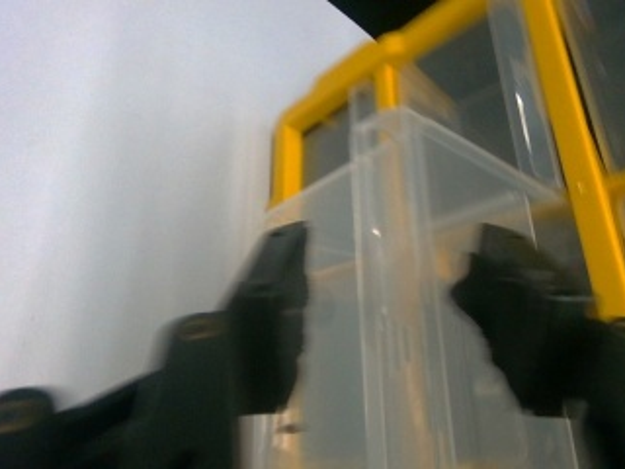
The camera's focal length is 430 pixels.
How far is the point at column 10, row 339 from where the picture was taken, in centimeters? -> 20.4
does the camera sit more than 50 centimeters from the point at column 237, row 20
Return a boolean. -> False
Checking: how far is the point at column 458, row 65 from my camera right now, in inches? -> 9.0
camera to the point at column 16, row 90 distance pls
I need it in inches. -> 9.2
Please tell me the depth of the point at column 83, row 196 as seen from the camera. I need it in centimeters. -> 24.1
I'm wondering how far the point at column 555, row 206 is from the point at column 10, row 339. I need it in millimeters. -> 247
